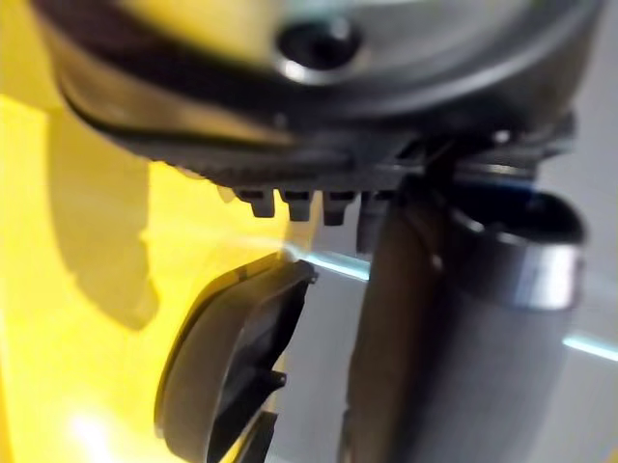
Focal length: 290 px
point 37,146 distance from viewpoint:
7.6 centimetres
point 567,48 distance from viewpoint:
4.1 centimetres
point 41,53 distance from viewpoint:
6.8 centimetres
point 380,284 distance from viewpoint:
6.2 centimetres
